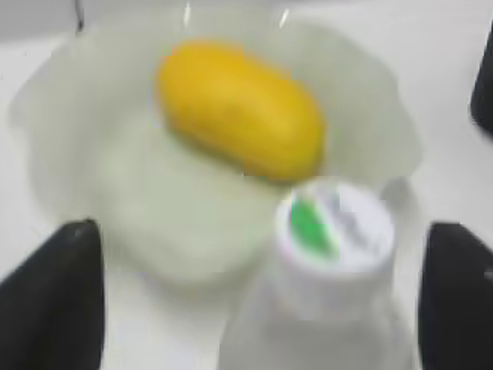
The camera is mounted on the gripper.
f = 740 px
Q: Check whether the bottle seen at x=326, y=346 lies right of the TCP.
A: yes
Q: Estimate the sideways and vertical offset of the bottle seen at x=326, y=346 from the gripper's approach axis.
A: right by 1.8 centimetres, then down by 5.5 centimetres
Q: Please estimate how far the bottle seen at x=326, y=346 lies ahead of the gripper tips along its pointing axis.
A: roughly 4.7 centimetres
